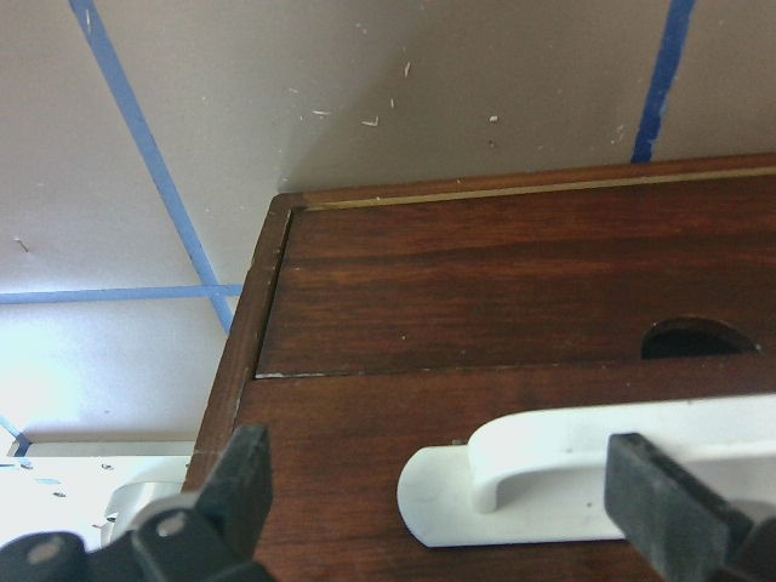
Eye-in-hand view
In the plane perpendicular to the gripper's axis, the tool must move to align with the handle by 0.040m right and 0.013m down.
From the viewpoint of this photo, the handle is 0.157m away.
